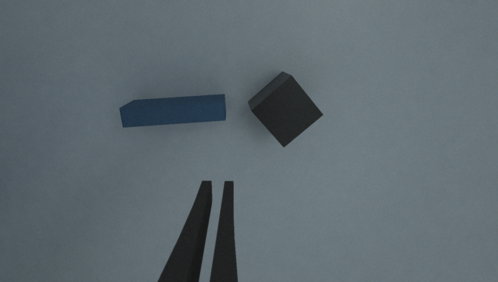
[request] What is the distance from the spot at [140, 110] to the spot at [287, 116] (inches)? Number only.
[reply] 3.1
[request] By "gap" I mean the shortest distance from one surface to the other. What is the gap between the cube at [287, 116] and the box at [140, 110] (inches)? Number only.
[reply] 0.5
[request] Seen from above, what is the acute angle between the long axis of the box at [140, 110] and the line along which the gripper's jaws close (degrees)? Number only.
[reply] 4
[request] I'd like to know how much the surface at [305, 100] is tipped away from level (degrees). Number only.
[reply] 0
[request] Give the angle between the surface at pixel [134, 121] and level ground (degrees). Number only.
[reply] 0
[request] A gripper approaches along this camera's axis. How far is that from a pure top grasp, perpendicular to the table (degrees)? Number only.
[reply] 18
